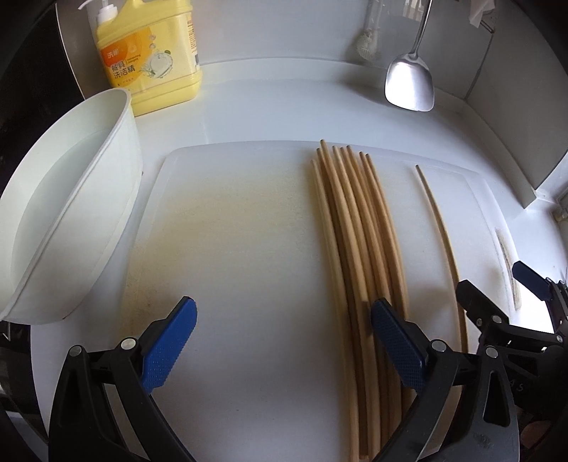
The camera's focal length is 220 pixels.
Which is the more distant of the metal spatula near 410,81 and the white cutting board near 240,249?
the metal spatula
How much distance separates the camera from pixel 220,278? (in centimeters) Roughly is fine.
approx. 13 cm
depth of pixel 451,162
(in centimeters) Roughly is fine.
approx. 21 cm
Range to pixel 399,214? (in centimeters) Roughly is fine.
approx. 15 cm
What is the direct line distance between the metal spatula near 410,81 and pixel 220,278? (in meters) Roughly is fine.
approx. 0.36 m
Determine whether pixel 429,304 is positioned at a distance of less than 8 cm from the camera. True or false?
false
